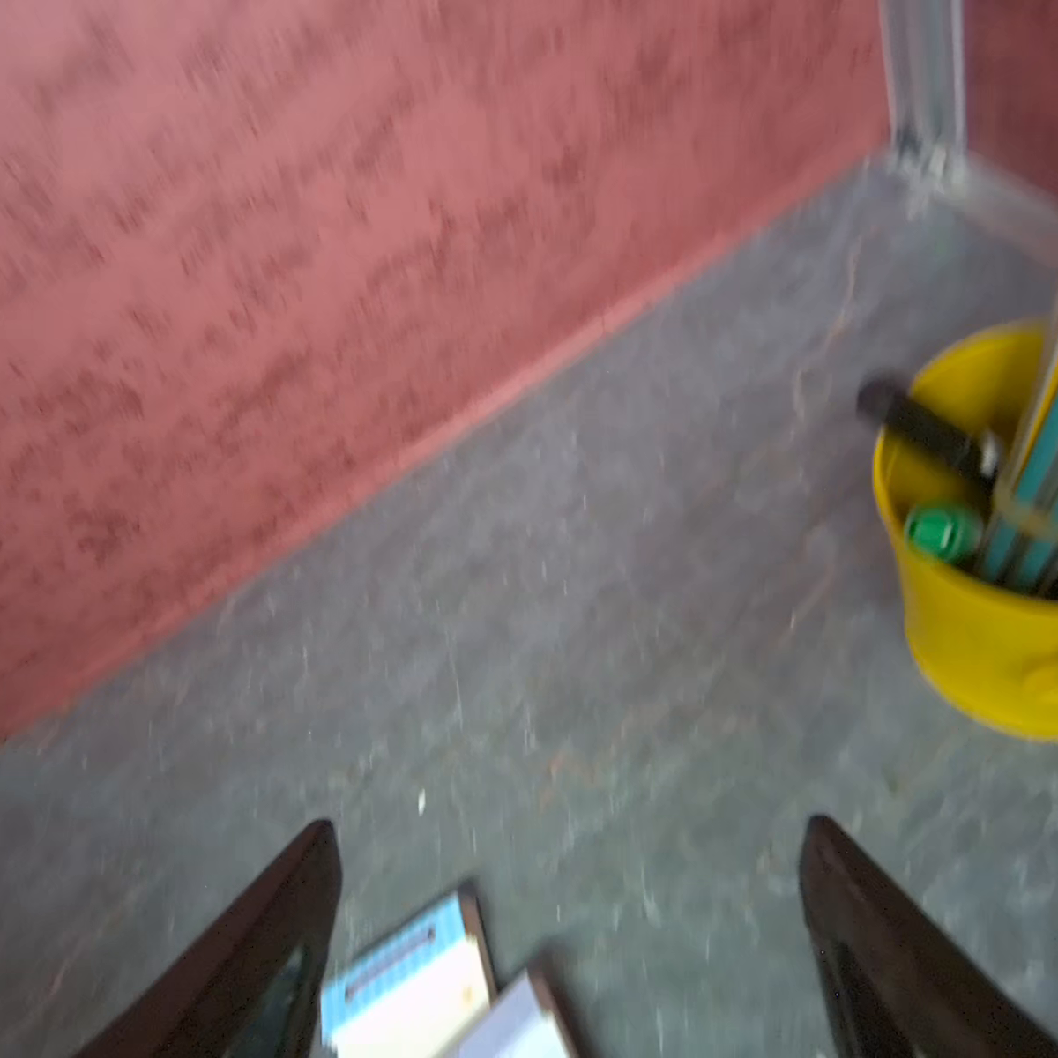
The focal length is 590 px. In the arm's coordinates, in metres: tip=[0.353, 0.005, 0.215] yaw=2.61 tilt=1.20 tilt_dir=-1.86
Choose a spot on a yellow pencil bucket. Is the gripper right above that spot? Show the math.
Yellow pencil bucket: pixel (1055, 670)
Where the gripper would land: (836, 955)
Error right in the picture ≈ 0.094 m
Error up in the picture ≈ 0.057 m
Picture right, in the arm's axes = (cos(yaw), sin(yaw)) = (cos(2.61), sin(2.61)) = (-0.862, 0.507)
Picture up, in the arm's axes = (-sin(yaw), cos(yaw)) = (-0.507, -0.862)
Move = error right · picture right + error up · picture up = 0.094 · (-0.862, 0.507) + 0.057 · (-0.507, -0.862) = (-0.110, -0.001) m
New position = tip + move = (0.353, 0.005) + (-0.110, -0.001) = (0.243, 0.004) m
Distance to move = √((-0.110)² + (-0.001)²) = 0.110 m
Lined up (within 0.02 m)? 0.110 ≥ 0.02, so no
